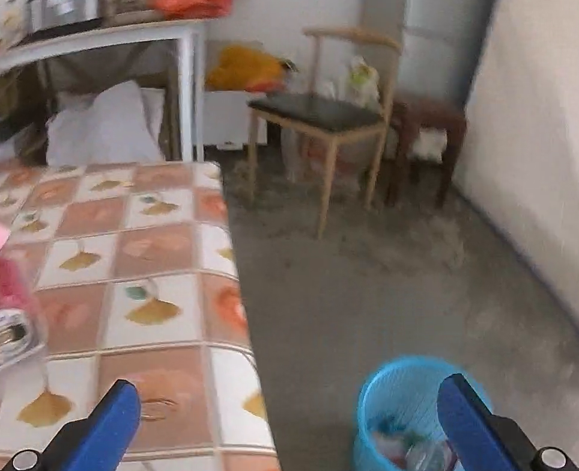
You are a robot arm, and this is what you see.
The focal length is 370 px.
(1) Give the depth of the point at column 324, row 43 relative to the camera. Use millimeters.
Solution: Somewhere near 2150 mm.
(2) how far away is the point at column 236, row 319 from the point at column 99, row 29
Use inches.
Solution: Best guess: 37.4 in.
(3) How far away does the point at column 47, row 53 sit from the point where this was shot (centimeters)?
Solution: About 82.9 cm from the camera.
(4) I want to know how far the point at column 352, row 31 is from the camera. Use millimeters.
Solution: I'd say 1267 mm.
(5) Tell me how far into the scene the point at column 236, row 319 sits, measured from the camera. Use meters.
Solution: That's 0.338 m.
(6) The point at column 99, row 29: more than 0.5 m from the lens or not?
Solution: Yes
